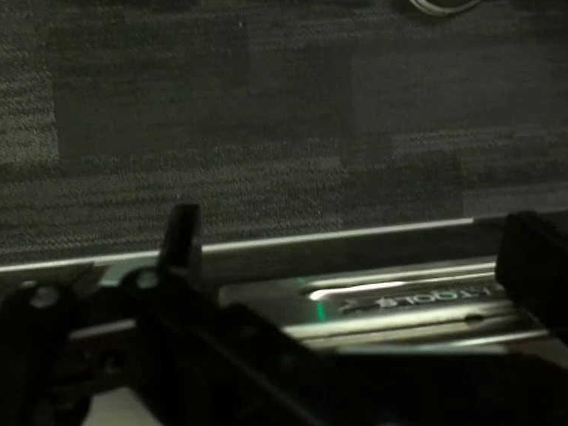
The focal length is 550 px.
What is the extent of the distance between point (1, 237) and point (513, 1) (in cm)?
98.6

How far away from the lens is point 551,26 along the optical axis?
1.006 meters

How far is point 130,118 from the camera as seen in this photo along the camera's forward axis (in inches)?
36.93

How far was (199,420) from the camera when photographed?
0.324 ft

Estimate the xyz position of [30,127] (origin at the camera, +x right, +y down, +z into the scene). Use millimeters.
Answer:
(-432, -146, 920)

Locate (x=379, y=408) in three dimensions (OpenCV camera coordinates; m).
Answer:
(0.012, 0.025, 0.073)

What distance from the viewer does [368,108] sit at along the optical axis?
3.221 ft

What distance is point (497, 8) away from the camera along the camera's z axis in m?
0.992

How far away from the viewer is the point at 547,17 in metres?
1.004

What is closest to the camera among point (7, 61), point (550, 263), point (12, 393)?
point (12, 393)

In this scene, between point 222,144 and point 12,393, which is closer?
point 12,393

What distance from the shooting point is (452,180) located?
1.008 m

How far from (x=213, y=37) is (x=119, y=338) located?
89.9cm

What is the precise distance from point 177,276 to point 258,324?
0.100ft

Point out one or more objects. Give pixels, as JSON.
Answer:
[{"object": "handle", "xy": [409, 296]}]

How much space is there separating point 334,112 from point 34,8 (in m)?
0.541

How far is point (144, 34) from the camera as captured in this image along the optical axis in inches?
36.57
